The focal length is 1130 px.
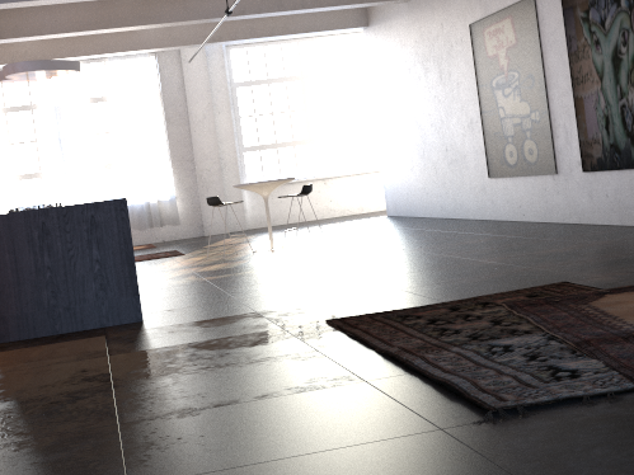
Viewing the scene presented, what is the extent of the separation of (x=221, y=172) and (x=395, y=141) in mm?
4445

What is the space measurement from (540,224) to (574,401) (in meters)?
9.50

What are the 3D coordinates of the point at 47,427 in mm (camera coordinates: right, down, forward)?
(-1187, 837, 5013)

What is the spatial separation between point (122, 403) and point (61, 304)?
3.40 m

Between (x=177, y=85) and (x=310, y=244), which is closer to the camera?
(x=310, y=244)

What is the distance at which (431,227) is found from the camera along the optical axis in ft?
50.9

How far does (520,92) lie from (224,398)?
31.2 ft

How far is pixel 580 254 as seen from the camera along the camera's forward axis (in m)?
9.34

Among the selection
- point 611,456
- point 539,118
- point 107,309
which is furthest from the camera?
point 539,118

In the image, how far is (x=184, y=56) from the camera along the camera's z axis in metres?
22.2

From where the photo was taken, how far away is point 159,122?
73.0 feet

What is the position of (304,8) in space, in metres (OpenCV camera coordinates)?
(-0.20, -3.51, 17.13)

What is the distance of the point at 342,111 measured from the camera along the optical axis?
23.3m

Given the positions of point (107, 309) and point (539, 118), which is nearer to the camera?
point (107, 309)

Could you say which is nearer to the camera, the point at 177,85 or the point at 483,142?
the point at 483,142

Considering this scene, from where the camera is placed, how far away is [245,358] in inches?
244

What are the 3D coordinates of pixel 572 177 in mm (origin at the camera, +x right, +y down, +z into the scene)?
(2900, -686, 12726)

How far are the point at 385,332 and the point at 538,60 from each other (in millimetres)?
7621

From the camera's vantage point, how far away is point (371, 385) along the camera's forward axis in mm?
4987

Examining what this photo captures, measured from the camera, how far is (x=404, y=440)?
3926 mm

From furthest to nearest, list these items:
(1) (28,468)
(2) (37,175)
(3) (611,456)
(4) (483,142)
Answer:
(2) (37,175) > (4) (483,142) > (1) (28,468) > (3) (611,456)

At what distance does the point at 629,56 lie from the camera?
11008 millimetres

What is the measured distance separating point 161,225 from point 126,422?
57.6 feet
